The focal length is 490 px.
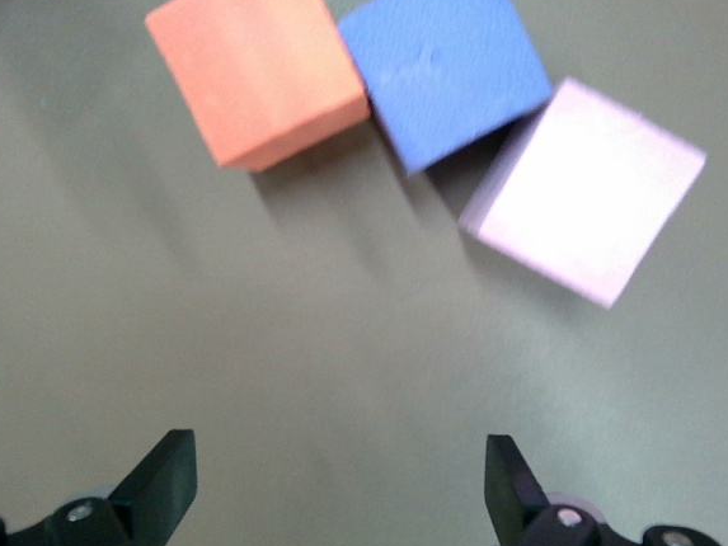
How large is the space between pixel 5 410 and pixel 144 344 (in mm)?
93

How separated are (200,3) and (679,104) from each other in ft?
0.697

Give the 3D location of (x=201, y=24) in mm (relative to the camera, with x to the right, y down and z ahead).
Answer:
(-59, -90, 178)

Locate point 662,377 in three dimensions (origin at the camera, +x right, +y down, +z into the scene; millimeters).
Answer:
(154, 54, 249)

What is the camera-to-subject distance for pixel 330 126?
0.689 ft

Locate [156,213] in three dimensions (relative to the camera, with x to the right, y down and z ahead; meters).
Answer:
(-0.106, -0.030, 0.252)

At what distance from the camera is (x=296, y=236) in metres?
0.249

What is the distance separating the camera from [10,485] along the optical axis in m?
0.286

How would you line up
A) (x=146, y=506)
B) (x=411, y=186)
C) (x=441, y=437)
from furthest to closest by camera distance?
(x=441, y=437)
(x=411, y=186)
(x=146, y=506)

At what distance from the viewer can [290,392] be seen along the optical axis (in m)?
0.264

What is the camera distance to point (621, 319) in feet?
0.803

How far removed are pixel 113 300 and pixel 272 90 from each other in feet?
0.499

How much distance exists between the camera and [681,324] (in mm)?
243

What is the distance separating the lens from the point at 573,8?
222mm

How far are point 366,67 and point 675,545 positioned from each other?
162mm

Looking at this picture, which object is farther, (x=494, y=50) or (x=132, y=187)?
(x=132, y=187)

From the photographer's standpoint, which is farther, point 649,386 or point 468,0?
point 649,386

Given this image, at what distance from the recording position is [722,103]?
22.4 centimetres

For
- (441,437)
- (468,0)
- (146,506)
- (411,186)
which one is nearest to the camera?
(146,506)

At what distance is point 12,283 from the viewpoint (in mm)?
264

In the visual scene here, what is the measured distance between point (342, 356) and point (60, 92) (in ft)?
0.635

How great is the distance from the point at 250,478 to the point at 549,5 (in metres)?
0.285

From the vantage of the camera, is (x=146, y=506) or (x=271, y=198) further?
(x=271, y=198)
